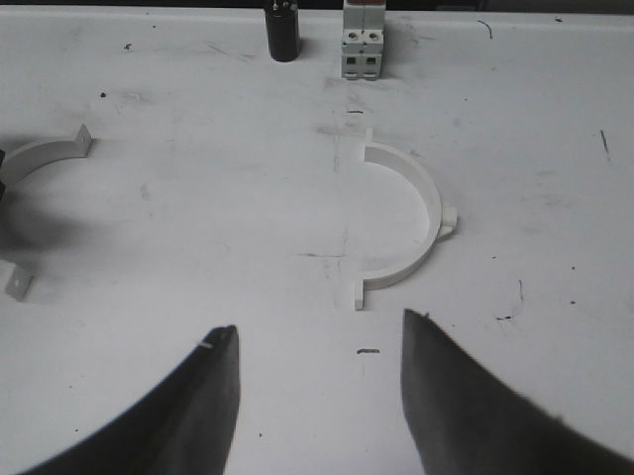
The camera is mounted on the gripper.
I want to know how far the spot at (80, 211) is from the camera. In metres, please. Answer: 0.397 metres
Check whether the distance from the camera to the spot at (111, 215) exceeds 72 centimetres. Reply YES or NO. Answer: NO
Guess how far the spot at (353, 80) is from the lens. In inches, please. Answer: 18.0 inches
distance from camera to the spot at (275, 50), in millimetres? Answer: 462 millimetres
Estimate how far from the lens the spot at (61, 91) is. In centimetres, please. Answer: 46.4 centimetres
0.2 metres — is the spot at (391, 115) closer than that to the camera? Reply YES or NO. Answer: NO
